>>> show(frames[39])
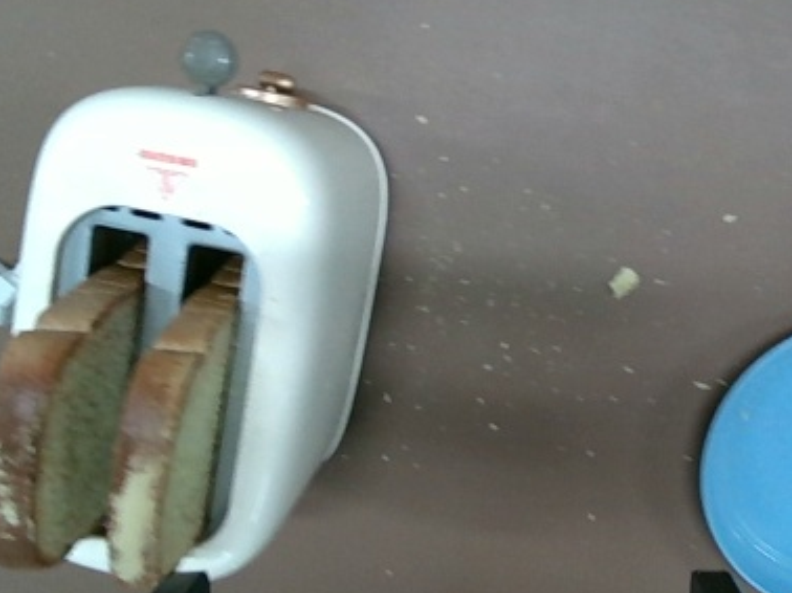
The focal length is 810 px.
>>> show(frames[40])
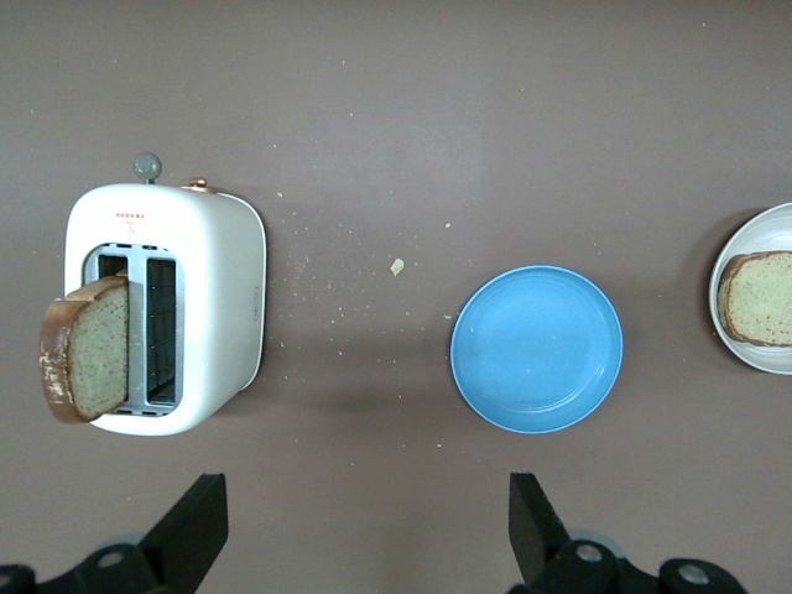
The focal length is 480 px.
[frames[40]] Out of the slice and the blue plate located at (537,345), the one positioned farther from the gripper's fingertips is the blue plate.
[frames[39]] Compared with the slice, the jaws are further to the right in the image.
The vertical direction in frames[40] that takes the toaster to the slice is down.
